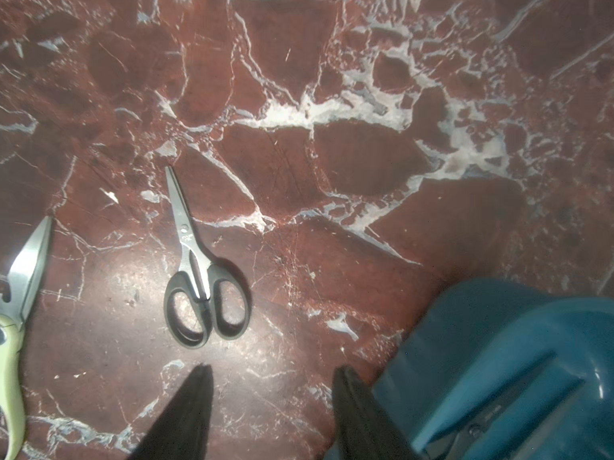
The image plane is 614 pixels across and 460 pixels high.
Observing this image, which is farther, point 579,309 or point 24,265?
point 24,265

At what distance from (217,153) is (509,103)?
0.187 metres

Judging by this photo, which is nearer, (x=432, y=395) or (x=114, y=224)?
(x=432, y=395)

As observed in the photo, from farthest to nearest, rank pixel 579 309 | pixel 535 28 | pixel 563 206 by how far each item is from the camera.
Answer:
pixel 563 206 → pixel 535 28 → pixel 579 309

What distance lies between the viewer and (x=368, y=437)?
6.7 centimetres

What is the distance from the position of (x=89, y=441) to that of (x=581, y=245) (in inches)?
14.90

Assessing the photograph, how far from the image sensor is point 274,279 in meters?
0.187

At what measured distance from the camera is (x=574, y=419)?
22.5 centimetres

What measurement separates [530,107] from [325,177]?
0.438 feet

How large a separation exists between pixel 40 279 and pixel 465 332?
271mm

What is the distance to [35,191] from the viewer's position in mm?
159

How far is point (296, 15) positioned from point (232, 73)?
0.165ft

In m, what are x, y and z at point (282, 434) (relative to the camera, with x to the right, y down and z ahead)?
(-0.020, 0.144, 0.206)

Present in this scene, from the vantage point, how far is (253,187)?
0.576 ft

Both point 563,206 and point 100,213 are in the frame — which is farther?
point 563,206

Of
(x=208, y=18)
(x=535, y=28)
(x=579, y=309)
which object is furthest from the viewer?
(x=535, y=28)

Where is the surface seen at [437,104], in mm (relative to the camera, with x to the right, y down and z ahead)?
(81, -74, 182)

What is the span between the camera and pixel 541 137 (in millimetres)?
193

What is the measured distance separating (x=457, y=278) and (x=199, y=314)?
0.178m

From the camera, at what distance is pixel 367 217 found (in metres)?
0.188

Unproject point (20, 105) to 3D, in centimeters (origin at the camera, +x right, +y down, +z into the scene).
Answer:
(-18.6, -7.6, 15.0)

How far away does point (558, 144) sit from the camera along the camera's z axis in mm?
195

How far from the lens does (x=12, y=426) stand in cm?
17.2
